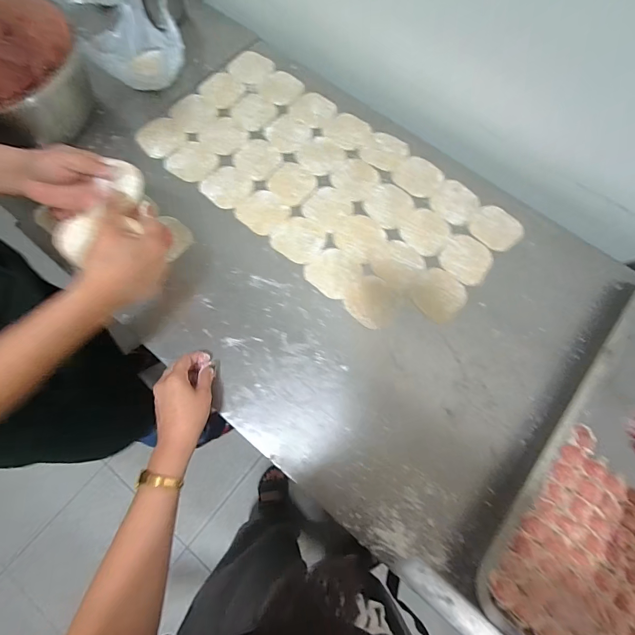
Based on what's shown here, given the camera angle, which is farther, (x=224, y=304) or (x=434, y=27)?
(x=434, y=27)

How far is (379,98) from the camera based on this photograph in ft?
2.444

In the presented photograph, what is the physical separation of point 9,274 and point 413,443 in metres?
0.610

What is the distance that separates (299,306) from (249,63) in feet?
1.763

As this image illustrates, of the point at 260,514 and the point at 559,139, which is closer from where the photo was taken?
the point at 559,139

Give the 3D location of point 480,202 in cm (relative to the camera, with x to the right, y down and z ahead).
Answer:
(29.2, -20.5, 62.1)

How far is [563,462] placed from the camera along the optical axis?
45.6 cm

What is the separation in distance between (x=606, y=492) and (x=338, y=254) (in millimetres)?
487

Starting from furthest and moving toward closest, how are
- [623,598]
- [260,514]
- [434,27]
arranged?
[260,514] → [434,27] → [623,598]

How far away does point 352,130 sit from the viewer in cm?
66.3

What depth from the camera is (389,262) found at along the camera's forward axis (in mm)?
576

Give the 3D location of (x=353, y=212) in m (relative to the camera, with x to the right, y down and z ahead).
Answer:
(0.063, -0.183, 0.607)

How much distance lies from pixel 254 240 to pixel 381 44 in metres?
0.489

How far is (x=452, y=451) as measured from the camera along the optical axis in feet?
1.603

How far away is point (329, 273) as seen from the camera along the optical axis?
1.867 feet

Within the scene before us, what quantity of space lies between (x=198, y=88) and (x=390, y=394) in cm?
68.2

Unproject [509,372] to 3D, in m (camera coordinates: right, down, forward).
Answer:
(0.286, 0.082, 0.519)

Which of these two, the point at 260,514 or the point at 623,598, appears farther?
the point at 260,514

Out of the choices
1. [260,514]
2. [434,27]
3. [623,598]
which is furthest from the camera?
[260,514]

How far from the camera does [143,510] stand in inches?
13.80

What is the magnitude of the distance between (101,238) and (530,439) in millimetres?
600

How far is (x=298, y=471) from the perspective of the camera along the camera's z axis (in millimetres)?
476

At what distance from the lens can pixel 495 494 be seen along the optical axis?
0.467 metres
